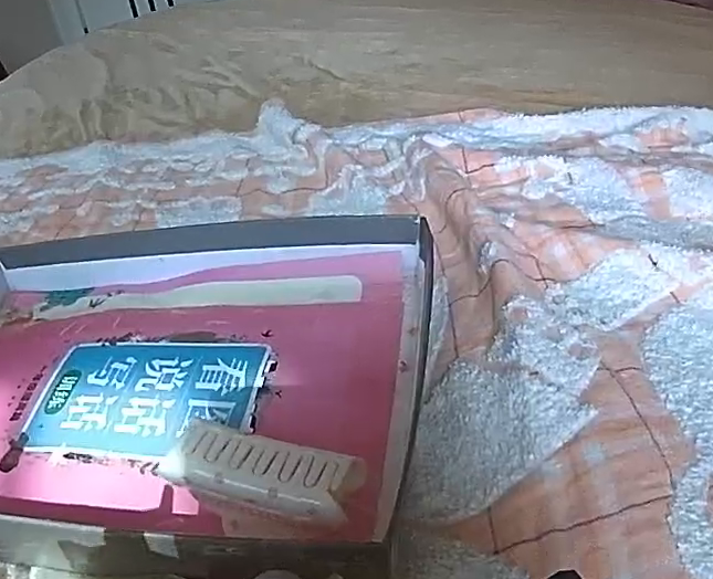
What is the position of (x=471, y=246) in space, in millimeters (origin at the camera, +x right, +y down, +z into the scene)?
(67, -26, 395)

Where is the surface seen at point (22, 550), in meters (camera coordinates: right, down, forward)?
(-0.137, 0.106, 0.240)

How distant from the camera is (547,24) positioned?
1001 mm

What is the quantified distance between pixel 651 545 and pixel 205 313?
0.28 meters

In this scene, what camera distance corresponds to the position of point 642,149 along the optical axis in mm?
530

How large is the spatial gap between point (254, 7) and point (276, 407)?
4.435ft

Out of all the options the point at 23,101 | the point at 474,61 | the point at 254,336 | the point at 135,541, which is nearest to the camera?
the point at 135,541

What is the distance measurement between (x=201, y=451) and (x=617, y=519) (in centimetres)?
16.2

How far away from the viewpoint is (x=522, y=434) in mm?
280

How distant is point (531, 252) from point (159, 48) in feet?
3.33

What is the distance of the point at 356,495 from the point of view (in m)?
0.23

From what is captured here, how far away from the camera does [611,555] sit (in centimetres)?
22.2

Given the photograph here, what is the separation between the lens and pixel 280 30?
1.13 metres

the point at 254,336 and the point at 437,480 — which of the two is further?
the point at 254,336

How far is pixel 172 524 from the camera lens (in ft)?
0.87

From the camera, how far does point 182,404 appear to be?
326mm

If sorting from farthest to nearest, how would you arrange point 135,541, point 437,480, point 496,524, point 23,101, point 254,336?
point 23,101 > point 254,336 > point 437,480 > point 496,524 > point 135,541

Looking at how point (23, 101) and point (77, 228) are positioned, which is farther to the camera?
point (23, 101)

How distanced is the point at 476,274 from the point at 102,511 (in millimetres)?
237

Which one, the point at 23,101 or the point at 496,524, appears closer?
the point at 496,524

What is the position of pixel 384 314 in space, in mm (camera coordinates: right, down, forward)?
(15, 14, 378)

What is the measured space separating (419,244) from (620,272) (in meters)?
0.12

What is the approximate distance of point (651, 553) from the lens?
0.715ft
